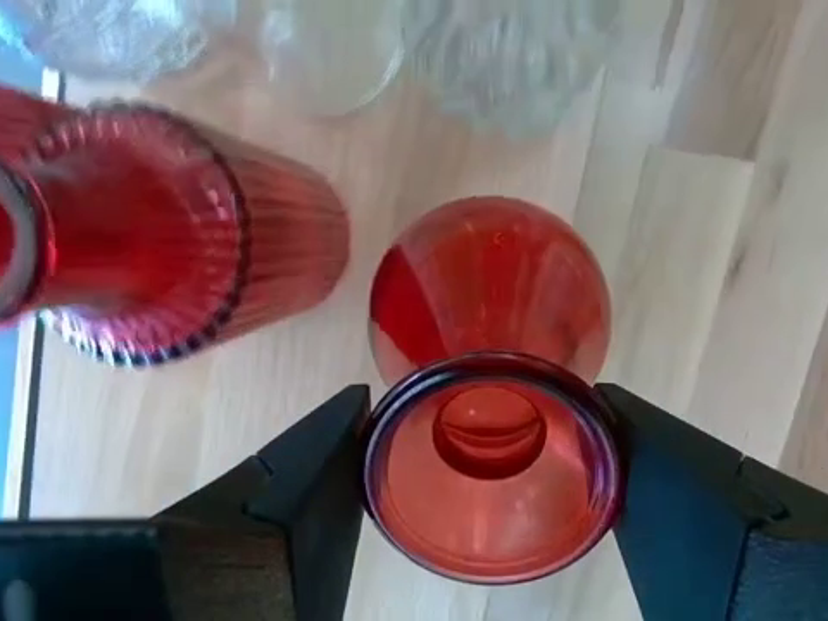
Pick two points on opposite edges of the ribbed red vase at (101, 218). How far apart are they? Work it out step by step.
Actual size ≈ 5.2 cm
Endpoints: (76, 344), (125, 106)
Apparent size = √((125 - 76)² + (344 - 106)²) = 243 px
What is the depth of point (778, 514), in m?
0.061
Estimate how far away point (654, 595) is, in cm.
8.3
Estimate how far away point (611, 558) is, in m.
0.256
